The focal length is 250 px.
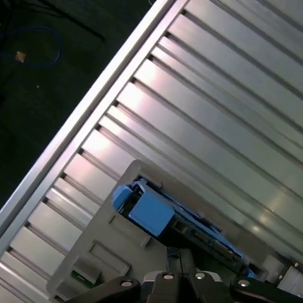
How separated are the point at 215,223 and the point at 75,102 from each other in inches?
39.19

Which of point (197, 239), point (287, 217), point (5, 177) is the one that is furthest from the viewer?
point (5, 177)

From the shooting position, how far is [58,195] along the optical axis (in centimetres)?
33.5

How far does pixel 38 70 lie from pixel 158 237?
3.997 ft

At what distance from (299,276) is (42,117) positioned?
1144mm

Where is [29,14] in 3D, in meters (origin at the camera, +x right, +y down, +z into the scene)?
(-0.573, -0.642, 1.197)

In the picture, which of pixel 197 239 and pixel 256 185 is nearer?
pixel 197 239

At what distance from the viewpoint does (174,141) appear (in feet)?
1.103

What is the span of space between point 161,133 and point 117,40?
0.988 metres

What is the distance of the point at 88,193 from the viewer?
335 millimetres

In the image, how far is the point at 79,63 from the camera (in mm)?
1177

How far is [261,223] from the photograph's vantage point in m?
0.327

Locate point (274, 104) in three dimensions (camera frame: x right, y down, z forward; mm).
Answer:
(169, -65, 334)

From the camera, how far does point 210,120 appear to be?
33.6cm

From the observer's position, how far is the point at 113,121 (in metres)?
0.341

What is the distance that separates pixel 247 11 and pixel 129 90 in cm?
19.9

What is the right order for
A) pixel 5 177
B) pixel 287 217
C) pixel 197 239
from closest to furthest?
1. pixel 197 239
2. pixel 287 217
3. pixel 5 177

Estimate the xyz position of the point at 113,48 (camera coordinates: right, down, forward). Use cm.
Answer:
(-17.7, -48.0, 117.4)

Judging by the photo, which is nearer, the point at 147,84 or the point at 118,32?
the point at 147,84

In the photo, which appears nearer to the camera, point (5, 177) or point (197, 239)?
point (197, 239)

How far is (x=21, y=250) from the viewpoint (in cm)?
33.2

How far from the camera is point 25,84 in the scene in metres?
1.181

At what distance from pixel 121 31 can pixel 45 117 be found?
53.0 cm
